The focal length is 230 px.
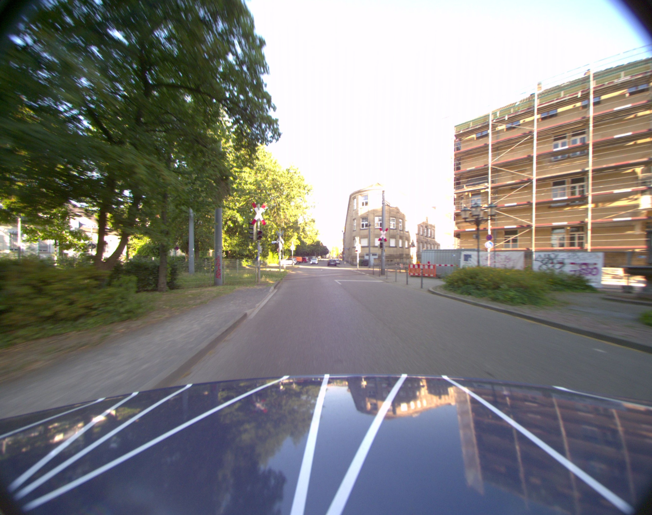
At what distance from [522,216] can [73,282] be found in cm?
2865

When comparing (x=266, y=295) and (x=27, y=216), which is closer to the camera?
(x=27, y=216)

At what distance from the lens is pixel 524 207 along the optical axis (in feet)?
68.7

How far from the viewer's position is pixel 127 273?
890cm

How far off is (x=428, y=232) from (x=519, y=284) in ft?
196

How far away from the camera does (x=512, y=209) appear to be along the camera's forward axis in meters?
21.5

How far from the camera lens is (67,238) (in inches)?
816

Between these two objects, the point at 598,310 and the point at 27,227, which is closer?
the point at 27,227

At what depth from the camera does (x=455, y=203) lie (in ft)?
92.2

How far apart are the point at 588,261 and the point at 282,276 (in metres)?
17.8

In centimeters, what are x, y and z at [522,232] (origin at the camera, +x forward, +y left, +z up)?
(2114, -1798, 252)

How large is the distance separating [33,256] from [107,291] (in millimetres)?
6122

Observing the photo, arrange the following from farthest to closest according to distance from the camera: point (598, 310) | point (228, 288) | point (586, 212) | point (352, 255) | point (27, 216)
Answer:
point (352, 255), point (586, 212), point (228, 288), point (598, 310), point (27, 216)

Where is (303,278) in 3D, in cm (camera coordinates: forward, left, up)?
(1773, 180, -140)

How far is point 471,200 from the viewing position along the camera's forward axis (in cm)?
2256

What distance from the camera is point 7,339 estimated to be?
3.45 metres

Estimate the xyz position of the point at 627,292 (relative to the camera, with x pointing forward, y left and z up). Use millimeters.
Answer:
(10660, -13962, -1526)

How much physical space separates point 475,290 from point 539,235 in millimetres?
17959

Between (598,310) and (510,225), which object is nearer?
(598,310)

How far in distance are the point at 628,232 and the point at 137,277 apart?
31.2m

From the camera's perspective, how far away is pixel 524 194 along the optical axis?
21011 mm

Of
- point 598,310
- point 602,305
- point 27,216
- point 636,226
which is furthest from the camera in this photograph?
point 636,226

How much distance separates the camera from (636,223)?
54.6 ft
